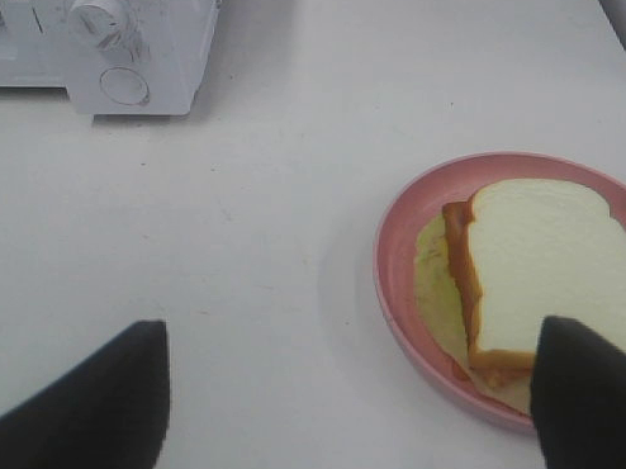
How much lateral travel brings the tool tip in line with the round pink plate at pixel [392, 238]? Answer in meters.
0.033 m right.
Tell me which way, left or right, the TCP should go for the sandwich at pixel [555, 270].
Right.
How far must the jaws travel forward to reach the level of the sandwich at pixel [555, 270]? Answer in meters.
0.226 m.
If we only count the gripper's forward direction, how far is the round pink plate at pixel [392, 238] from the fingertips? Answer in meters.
0.285 m.
